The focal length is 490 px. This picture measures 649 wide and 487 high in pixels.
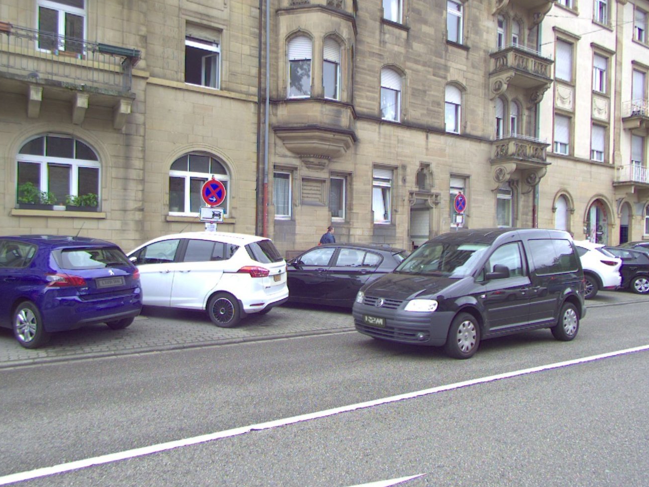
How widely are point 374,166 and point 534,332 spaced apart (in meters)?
10.8

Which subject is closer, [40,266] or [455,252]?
[40,266]

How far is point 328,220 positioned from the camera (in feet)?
56.1

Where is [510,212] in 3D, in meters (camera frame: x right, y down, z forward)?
(8.56, -1.39, 23.64)

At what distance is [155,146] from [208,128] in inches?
68.7

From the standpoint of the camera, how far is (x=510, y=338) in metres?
8.28

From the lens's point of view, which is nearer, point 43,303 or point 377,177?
point 43,303

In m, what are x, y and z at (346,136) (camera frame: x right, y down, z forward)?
(0.69, -3.41, 16.38)

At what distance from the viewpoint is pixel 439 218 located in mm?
20513

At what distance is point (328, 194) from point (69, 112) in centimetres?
926

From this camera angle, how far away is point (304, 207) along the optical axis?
54.2 ft

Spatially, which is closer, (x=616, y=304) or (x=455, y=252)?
(x=455, y=252)

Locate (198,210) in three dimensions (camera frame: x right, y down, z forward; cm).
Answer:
(-291, -73, 1099)

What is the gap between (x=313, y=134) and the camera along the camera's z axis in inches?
615

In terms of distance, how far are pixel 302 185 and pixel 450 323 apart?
10.4 m

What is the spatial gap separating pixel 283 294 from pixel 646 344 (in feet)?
19.1

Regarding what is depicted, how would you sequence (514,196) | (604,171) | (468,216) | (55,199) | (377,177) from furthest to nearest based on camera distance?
(604,171)
(514,196)
(468,216)
(377,177)
(55,199)

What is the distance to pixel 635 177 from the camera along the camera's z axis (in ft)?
93.0

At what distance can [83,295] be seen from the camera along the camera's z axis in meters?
6.43

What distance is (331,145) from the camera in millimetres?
16207

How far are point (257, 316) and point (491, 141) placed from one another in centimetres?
1668

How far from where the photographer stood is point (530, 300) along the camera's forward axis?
790cm

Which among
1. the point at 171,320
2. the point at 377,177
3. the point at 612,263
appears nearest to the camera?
the point at 171,320
